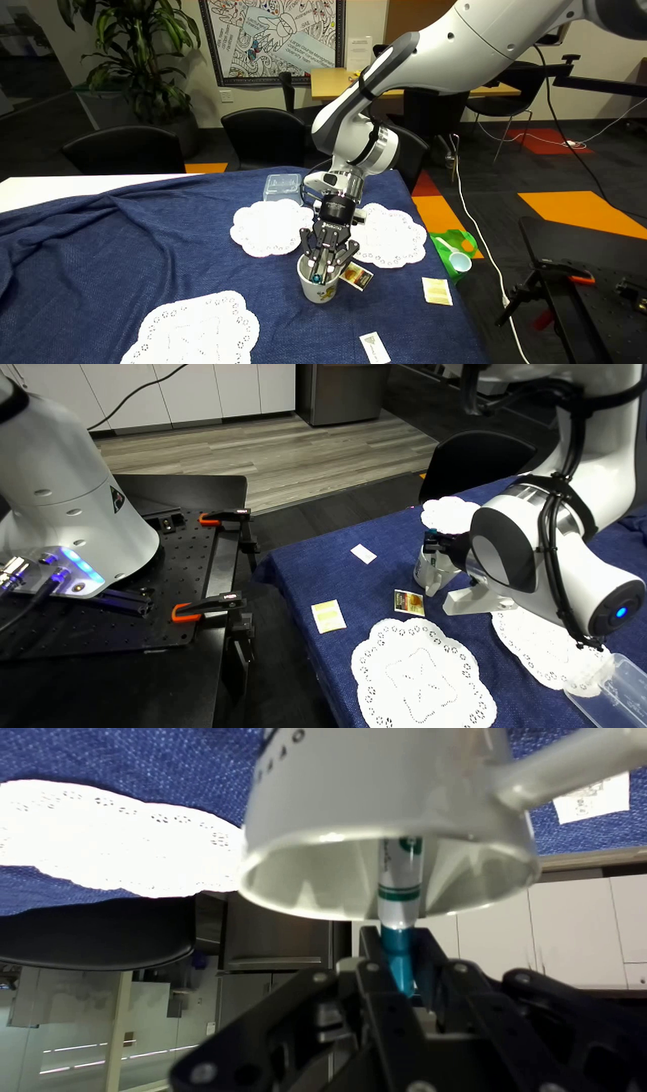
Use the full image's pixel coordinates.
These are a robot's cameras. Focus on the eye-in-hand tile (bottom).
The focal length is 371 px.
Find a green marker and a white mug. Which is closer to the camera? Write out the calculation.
Green marker: pixel (398, 917), depth ≈ 14.2 cm
White mug: pixel (354, 788), depth ≈ 8.4 cm
Comparison: 8.4 < 14.2
Closer to the camera: white mug
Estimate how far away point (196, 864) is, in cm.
34.8
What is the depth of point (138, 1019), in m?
4.732
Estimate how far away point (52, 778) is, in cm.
21.1
